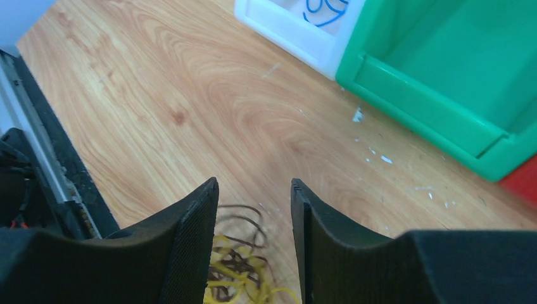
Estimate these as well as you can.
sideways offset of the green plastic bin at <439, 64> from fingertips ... 14.2 centimeters right
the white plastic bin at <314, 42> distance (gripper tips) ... 12.5 centimeters
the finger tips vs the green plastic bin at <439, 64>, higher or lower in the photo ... lower
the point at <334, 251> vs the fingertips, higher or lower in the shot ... lower
